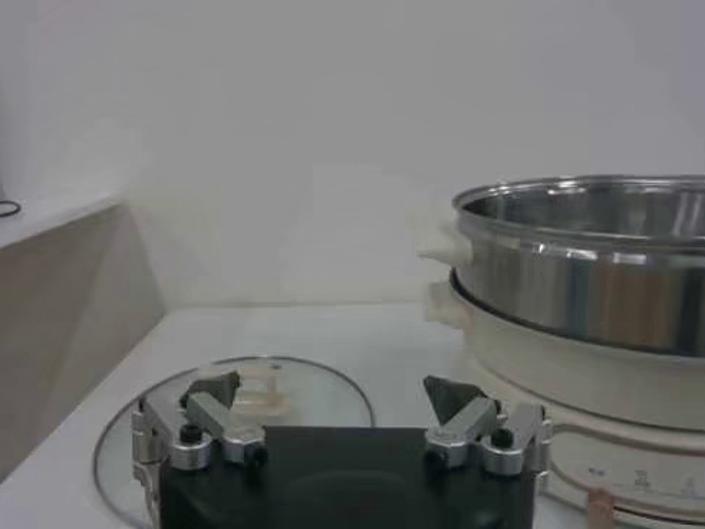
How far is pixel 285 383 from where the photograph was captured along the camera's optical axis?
0.571 meters

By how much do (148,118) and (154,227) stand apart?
0.177m

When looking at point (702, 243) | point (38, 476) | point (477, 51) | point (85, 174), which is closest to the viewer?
point (702, 243)

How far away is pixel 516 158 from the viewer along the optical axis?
72.6cm

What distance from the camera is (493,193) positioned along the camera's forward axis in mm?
510

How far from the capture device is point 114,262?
31.40 inches

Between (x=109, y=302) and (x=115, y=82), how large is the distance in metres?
0.376

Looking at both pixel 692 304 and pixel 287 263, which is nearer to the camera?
pixel 692 304

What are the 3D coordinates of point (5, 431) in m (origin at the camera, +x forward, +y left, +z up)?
(0.904, 0.712, -0.343)

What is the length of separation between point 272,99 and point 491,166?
1.139ft

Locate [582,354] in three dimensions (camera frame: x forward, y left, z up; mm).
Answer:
(328, -153, -60)

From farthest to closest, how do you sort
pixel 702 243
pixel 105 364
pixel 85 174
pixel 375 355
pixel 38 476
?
pixel 105 364, pixel 85 174, pixel 375 355, pixel 38 476, pixel 702 243

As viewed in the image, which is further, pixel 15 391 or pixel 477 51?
pixel 15 391

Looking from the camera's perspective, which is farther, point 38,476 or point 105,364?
point 105,364

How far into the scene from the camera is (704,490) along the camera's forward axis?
30.8 centimetres

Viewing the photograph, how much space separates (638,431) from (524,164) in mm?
487

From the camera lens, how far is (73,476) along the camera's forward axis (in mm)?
435

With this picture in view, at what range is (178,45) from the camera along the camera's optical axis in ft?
2.262

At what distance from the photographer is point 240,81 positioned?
703 millimetres

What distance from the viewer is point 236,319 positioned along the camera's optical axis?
2.459ft

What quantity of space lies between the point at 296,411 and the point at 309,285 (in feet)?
1.017

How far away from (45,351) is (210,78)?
0.600 metres

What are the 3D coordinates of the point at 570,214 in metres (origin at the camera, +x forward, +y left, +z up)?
(0.525, -0.233, 0.053)
